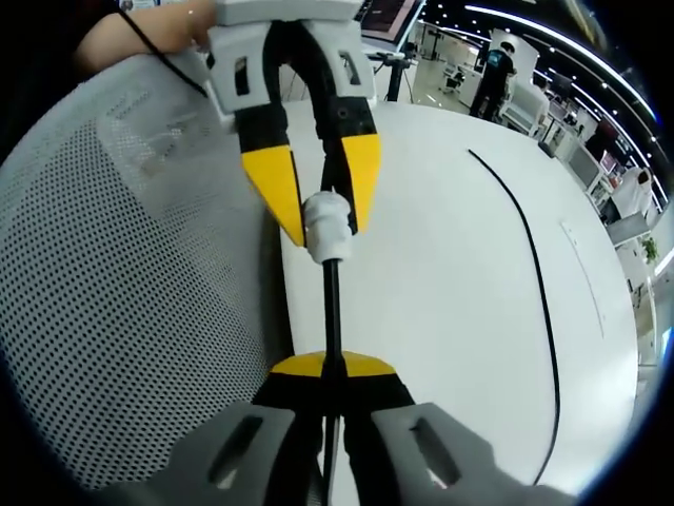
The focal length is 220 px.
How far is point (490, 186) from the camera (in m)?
0.319
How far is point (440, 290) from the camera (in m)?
0.210
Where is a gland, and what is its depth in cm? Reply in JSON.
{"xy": [328, 226], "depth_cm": 10.3}
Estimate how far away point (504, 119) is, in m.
1.779
